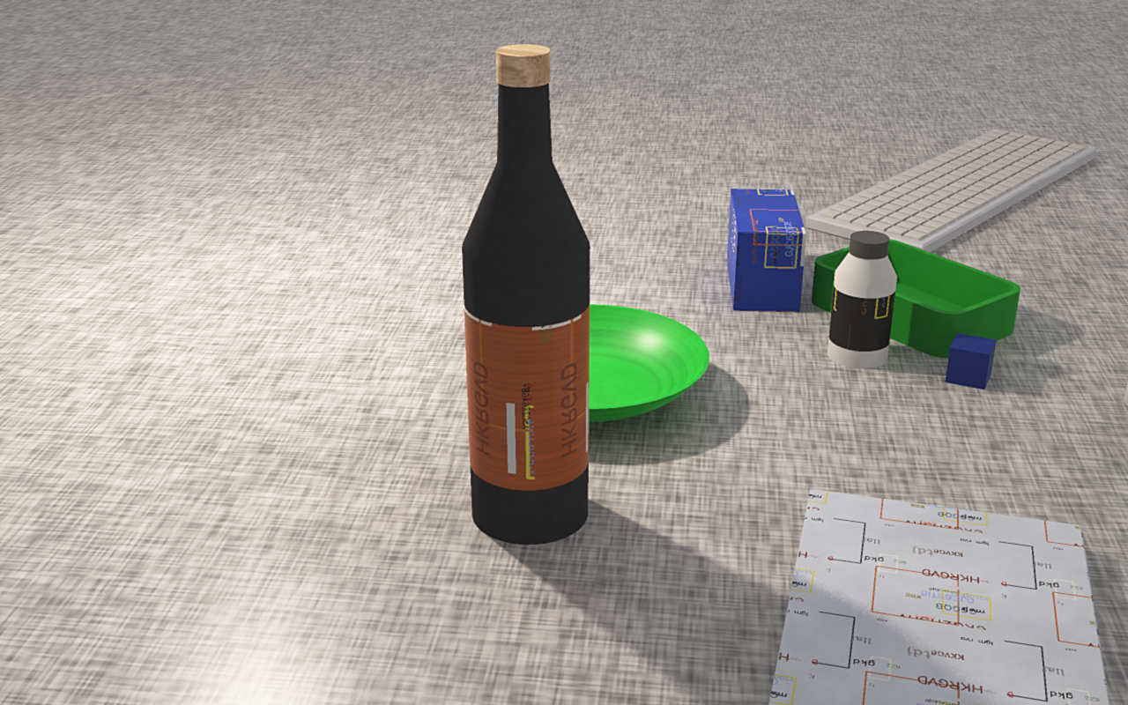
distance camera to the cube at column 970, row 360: 999 millimetres.
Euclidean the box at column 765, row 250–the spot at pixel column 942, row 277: 168 millimetres.
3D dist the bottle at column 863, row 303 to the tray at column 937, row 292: 178 millimetres.
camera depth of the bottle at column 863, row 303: 1014 millimetres.
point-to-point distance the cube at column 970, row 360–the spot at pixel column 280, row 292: 604 millimetres.
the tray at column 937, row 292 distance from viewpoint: 1160 millimetres.
